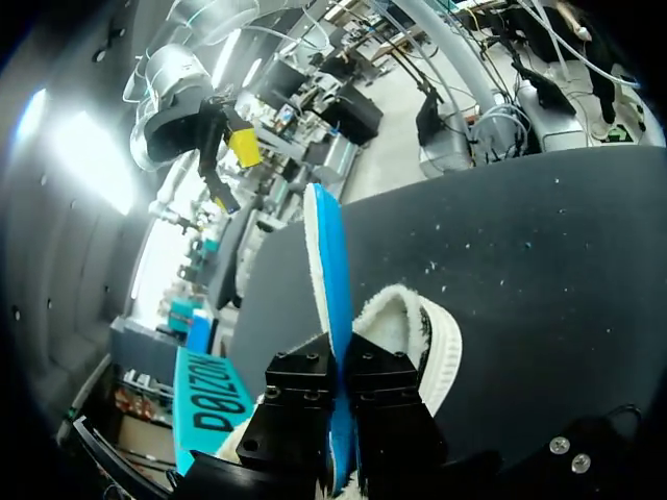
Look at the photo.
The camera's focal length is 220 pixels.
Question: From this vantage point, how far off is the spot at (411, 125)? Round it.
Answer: approx. 157 centimeters

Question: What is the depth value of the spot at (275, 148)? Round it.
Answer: approx. 192 centimeters

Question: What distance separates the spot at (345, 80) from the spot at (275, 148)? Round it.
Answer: approx. 268 centimeters

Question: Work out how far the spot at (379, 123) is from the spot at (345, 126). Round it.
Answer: approx. 39 centimeters

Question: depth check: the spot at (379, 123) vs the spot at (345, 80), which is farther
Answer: the spot at (345, 80)

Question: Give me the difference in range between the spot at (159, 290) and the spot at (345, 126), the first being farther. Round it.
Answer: approx. 200 centimeters

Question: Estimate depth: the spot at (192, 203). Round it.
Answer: approx. 164 centimeters

